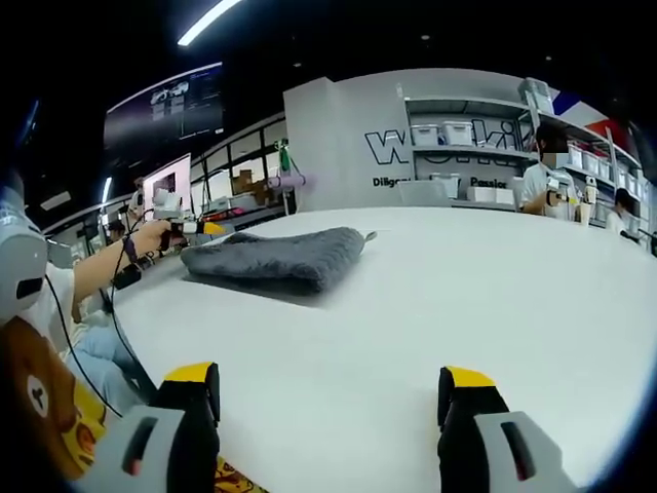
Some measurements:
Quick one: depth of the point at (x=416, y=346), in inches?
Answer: 6.3 inches.
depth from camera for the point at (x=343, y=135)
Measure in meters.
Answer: 2.537 meters.
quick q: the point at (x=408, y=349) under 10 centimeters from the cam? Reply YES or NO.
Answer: NO.
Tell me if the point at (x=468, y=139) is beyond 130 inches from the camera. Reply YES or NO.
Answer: NO.
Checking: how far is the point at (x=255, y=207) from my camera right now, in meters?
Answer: 2.790 meters.
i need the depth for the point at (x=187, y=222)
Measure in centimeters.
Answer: 42.2 centimeters.
